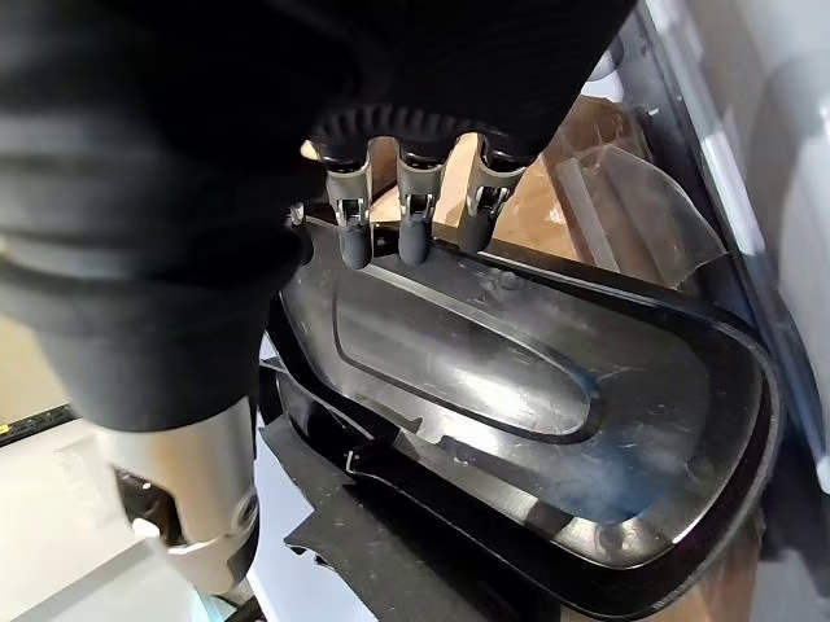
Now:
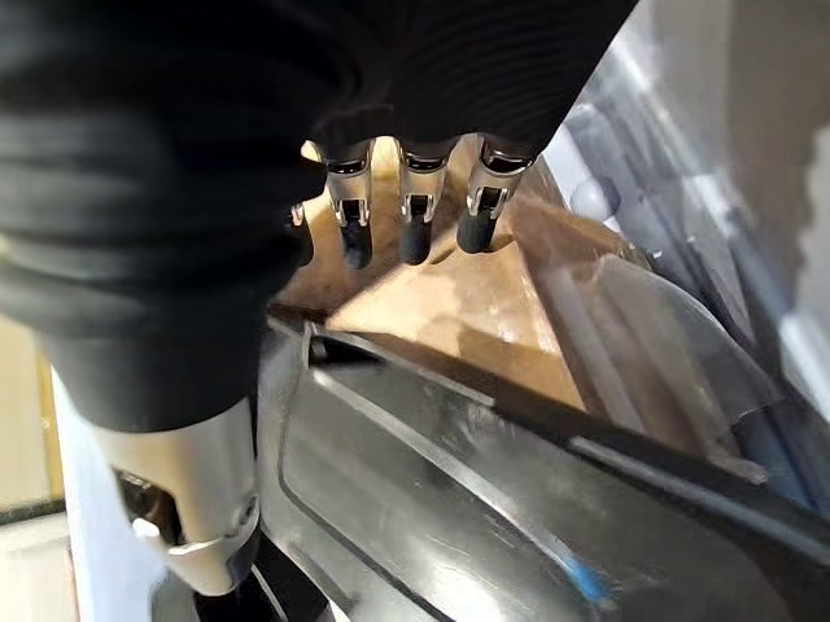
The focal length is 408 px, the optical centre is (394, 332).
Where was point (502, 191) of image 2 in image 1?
on the gripper
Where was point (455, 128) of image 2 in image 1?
on the gripper
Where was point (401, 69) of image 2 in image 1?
on the gripper
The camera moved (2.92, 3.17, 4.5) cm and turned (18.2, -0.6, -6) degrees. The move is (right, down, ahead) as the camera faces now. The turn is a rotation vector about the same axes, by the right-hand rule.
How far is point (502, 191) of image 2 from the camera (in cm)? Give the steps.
Same point in image 1: it moves with the camera, so can't triangulate
Estimated depth ~ 13.7 cm
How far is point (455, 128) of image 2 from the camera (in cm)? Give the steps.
Same point in image 1: it moves with the camera, so can't triangulate
Estimated depth ~ 8.0 cm
